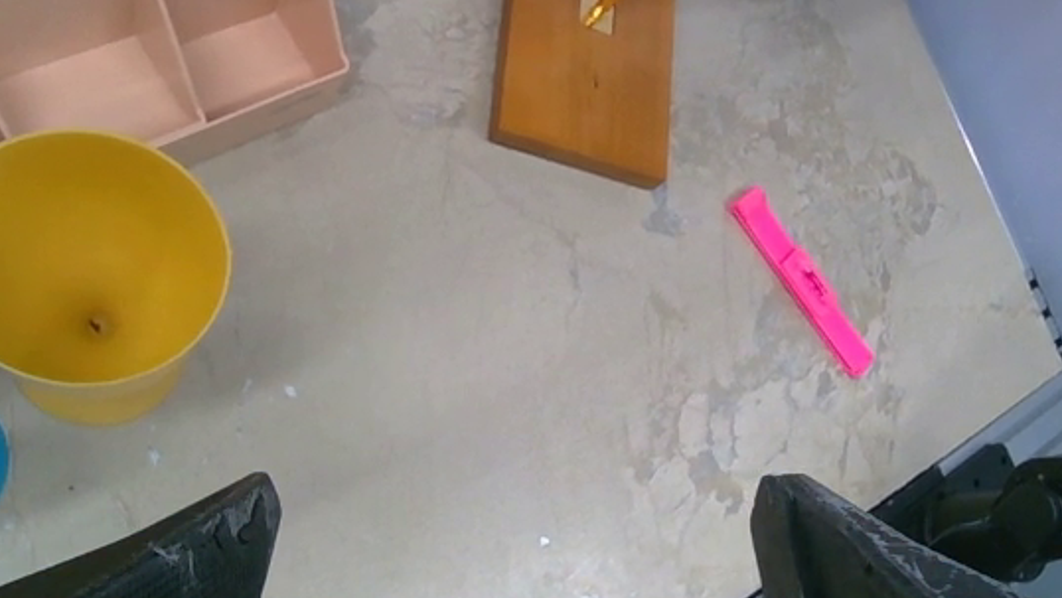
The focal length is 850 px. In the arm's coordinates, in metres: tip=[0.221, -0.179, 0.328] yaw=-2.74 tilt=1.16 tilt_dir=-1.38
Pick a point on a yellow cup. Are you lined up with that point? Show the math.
Yellow cup: pixel (79, 259)
Going straight down, the gripper lands at: (274, 554)
Gap right in the picture ≈ -0.096 m
Gap up in the picture ≈ 0.106 m
Picture right, in the arm's axes = (cos(yaw), sin(yaw)) = (cos(-2.74), sin(-2.74)) = (-0.920, -0.391)
Picture up, in the arm's axes = (-sin(yaw), cos(yaw)) = (0.391, -0.920)
Move = gap right * picture right + gap up * picture up = -0.096 * (-0.920, -0.391) + 0.106 * (0.391, -0.920) = (0.130, -0.060) m
Goal = tip + move = (0.221, -0.179) + (0.130, -0.060) = (0.351, -0.239) m
Length of the move = sqrt(0.130^2 + (-0.060)^2) = 0.143 m
Lined up (within 0.02 m)? 0.143 >= 0.02, so no
